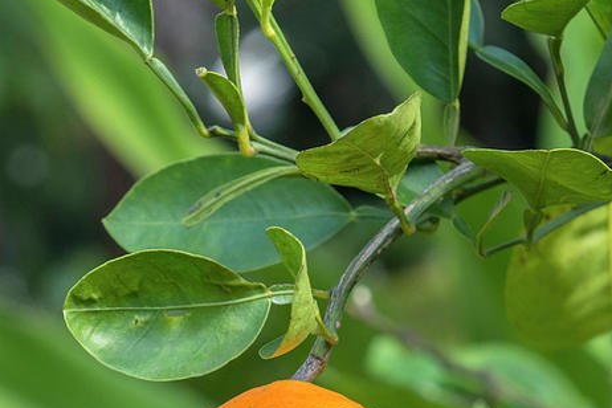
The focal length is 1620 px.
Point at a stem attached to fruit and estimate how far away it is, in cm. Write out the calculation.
Location: (375, 252)
Endpoints: (293, 376), (462, 162)
Apparent span = √((462 − 293)² + (376 − 162)²) = 273 px
True span ≈ 6.4 cm
Distance from the camera = focal length × true span ÷ apparent span = 1620 × 6.4 ÷ 273 = 38.0 cm
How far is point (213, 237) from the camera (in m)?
0.441
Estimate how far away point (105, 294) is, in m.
0.375
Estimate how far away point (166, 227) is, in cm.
43.3
